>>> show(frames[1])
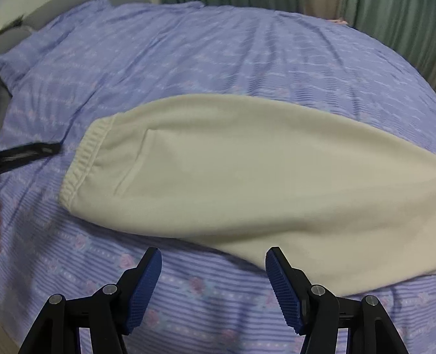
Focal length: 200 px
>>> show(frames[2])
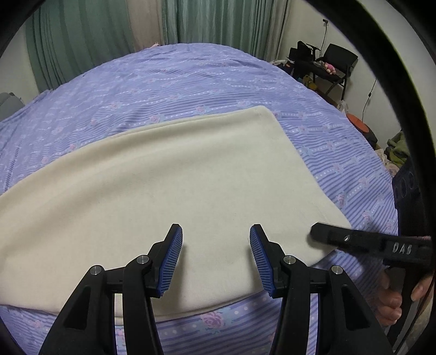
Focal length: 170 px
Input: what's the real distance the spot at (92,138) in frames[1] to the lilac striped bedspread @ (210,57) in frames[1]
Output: 30.1 cm
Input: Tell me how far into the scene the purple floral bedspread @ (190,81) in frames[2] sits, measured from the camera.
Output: 36.1 cm
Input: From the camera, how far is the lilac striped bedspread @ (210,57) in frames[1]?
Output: 39.2 cm
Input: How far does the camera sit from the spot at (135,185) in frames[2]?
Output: 17.5 cm
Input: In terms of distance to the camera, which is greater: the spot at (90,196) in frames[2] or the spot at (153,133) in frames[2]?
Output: the spot at (153,133) in frames[2]
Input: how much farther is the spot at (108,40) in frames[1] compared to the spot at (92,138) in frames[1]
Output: 17.2 cm
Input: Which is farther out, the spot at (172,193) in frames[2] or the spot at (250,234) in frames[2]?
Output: the spot at (172,193) in frames[2]
